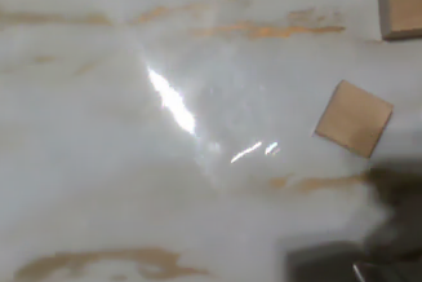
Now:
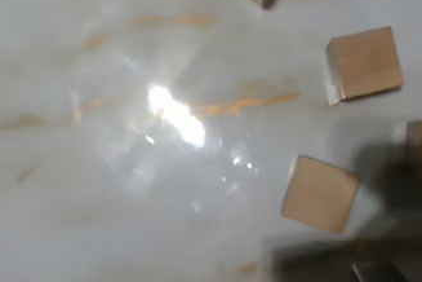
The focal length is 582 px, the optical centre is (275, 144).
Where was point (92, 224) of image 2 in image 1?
[140, 122]
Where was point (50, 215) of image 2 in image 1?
[103, 108]
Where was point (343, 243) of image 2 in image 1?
[369, 169]
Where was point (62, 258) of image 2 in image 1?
[109, 149]
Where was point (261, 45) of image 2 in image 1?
out of view
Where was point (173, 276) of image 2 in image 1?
[207, 180]
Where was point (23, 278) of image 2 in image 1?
[72, 163]
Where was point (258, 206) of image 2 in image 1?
[294, 126]
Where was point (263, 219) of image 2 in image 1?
[297, 139]
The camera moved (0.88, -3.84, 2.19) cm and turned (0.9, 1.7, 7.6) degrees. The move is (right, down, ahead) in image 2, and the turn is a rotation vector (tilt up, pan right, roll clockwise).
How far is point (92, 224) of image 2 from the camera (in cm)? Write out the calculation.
Match in image 1: (140, 122)
Lens distortion: small
Corrected for the turn = (140, 122) rotated by (-0.9, -1.7, -7.6) degrees = (121, 150)
Parallax in y = 150 - 224 = -74 px
Pixels from centre = 150 - 144 = 6 px
Depth = (focal length * move down - pixels from centre * move ahead) / parallax = (582 * (-3.84) - 6 * 2.19) / (-74) = (-2234.88 - 13.14) / (-74) = -2248.02 / (-74) = 30.4 cm
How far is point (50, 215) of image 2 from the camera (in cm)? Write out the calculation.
Match in image 1: (103, 108)
Lens distortion: small
Corrected for the turn = (103, 108) rotated by (-0.9, -1.7, -7.6) degrees = (82, 141)
Parallax in y = 141 - 215 = -74 px
Pixels from centre = 141 - 144 = -3 px
Depth = (focal length * move down - pixels from centre * move ahead) / parallax = (582 * (-3.84) - (-3) * 2.19) / (-74) = (-2234.88 - (-6.57)) / (-74) = -2228.31 / (-74) = 30.1 cm
